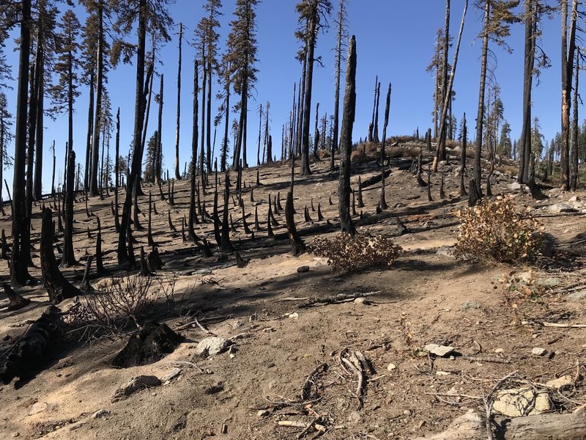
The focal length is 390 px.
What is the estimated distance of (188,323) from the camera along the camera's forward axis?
20.3 feet

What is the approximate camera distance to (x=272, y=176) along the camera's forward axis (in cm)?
3272

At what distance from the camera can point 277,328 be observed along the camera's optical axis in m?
5.33

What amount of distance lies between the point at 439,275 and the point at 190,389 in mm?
4969

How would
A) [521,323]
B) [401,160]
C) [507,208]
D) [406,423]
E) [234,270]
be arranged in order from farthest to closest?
[401,160]
[234,270]
[507,208]
[521,323]
[406,423]

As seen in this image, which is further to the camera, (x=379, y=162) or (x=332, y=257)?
(x=379, y=162)

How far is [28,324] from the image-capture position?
7.48m

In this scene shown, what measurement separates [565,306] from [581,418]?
7.78 ft

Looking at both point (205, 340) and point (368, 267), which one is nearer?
point (205, 340)

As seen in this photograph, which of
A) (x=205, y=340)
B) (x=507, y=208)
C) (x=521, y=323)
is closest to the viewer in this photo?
(x=521, y=323)

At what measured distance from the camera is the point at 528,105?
18.5 meters

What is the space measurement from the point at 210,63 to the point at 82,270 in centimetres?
2417

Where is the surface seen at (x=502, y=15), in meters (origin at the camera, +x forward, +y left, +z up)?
(17.41, -9.39, 9.17)

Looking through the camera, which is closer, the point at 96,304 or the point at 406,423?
the point at 406,423

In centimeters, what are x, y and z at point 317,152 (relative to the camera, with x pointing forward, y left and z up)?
(4066, -257, 701)

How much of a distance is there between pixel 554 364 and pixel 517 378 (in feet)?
1.34

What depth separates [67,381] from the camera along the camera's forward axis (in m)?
5.20

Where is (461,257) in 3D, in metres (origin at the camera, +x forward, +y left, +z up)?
(7.43, -3.22, -0.72)

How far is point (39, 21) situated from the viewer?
11.9m

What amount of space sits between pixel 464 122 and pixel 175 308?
18530 millimetres

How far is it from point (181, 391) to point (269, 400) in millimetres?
1020

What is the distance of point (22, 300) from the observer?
9.02 meters

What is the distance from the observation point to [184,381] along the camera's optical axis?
424 cm
